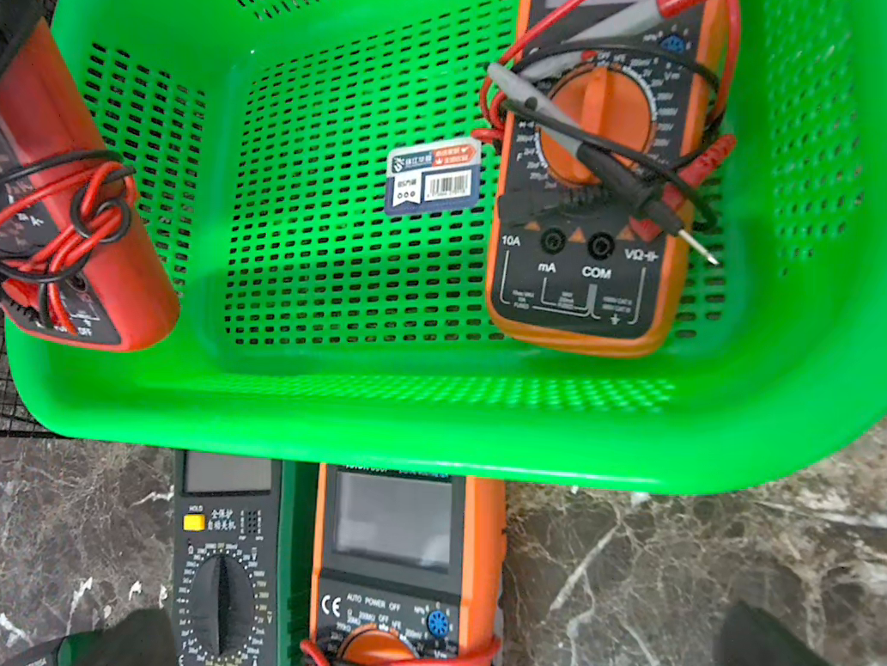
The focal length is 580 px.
1. If the red multimeter at x=45, y=155 were pushed to the right in the image, would it end up nearer the photo's centre?
yes
2. Cutting the photo along a vertical line between the barcode label at x=434, y=175 and the orange multimeter at x=606, y=109, which half, right or left, would the orange multimeter at x=606, y=109 end up in?
right
3. With left and right reversed by mistake, which of the orange multimeter at x=606, y=109 or the red multimeter at x=45, y=155 would be picked as 'the one on the left'?
the orange multimeter
4. If this were one lens of a stereo pair, which would show the smaller disparity between left and right images: the red multimeter at x=45, y=155 or the barcode label at x=434, y=175?
the barcode label
